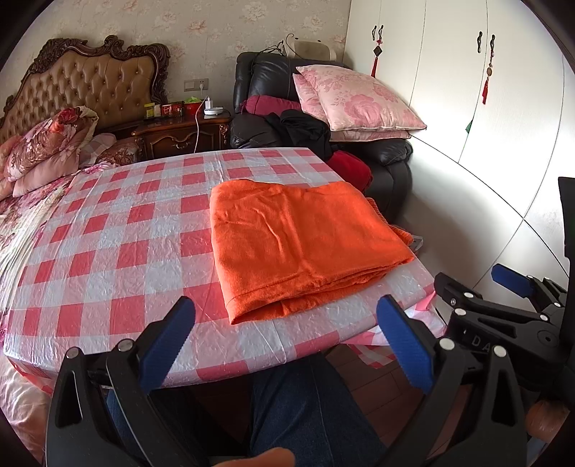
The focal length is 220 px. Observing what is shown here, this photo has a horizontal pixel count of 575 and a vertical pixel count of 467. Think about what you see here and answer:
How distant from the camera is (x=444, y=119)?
0.711 m

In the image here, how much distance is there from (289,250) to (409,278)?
200 mm

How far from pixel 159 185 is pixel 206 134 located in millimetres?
770

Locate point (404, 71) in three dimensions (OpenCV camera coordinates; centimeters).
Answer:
(64.5, -89.7, 81.9)

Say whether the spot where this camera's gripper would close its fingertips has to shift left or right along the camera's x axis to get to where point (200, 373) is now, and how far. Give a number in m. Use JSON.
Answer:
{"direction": "left", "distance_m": 0.091}

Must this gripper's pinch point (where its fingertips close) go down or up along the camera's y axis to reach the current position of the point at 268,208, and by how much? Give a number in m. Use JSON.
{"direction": "up", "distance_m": 0.080}

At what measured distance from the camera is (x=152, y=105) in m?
1.030

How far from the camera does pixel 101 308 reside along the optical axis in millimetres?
216

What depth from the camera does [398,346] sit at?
3.29 inches

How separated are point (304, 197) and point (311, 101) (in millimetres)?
808

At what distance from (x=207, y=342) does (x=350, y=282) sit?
0.193 metres

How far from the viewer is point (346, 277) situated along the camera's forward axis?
10.72 inches

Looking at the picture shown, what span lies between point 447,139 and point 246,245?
1.004 m

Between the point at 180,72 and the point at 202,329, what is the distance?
159.6 centimetres

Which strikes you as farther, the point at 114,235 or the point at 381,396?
the point at 381,396

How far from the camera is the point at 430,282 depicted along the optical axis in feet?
1.025

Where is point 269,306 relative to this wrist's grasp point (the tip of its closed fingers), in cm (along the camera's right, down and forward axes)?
(-1.8, 4.7, 12.1)

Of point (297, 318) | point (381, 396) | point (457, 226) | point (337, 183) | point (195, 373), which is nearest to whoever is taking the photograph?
point (195, 373)

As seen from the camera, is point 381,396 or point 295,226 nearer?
point 295,226

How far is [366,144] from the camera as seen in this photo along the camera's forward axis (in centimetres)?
98.9

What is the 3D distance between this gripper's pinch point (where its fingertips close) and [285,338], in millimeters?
132

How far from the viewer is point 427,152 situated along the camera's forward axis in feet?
2.847

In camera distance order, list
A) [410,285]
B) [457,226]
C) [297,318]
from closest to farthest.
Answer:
[297,318] < [410,285] < [457,226]

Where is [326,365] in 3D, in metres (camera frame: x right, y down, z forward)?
(0.070, 0.217, 0.324)

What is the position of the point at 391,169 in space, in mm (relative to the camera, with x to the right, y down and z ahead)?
(513, -326, 957)

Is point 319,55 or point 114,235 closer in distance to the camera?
point 114,235

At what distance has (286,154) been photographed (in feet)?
2.068
